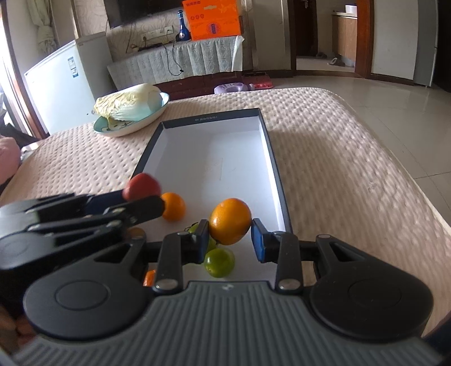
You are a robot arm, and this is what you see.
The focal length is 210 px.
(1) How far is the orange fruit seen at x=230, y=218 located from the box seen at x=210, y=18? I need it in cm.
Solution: As the crow flies, the orange fruit seen at x=230, y=218 to the box seen at x=210, y=18 is 169.2 cm.
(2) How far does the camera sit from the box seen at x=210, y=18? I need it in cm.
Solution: Relative to the camera, the box seen at x=210, y=18 sits at a depth of 129.2 cm.
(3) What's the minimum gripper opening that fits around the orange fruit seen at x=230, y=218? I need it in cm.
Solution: The width across the orange fruit seen at x=230, y=218 works out to 2.7 cm.
